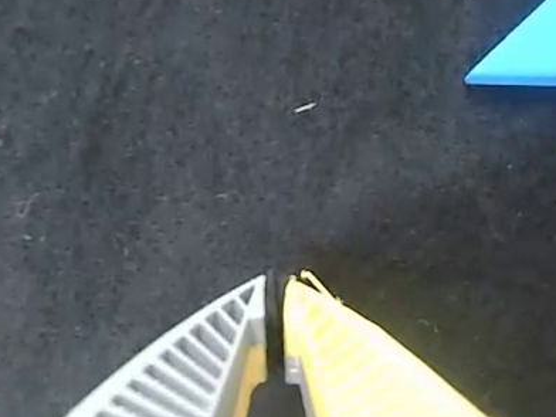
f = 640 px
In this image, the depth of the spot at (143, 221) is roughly 14 centimetres.
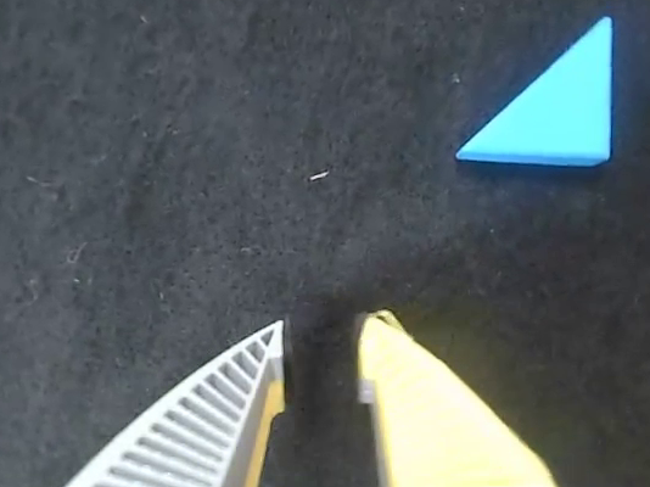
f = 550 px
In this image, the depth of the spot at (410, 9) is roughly 14 centimetres.
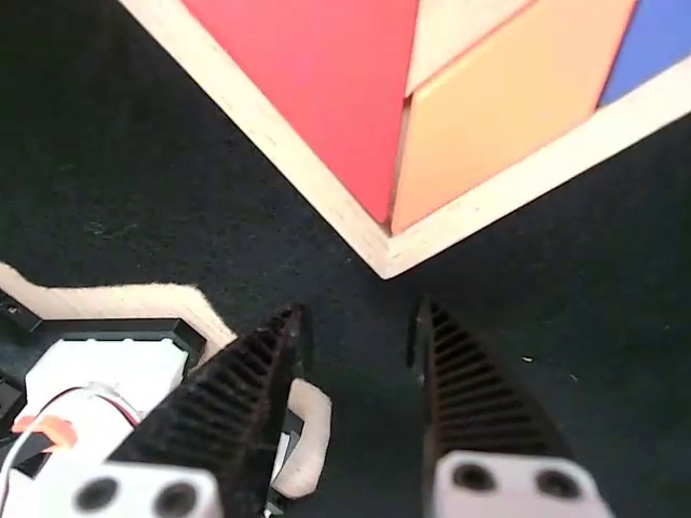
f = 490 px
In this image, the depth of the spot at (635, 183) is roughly 12 centimetres.
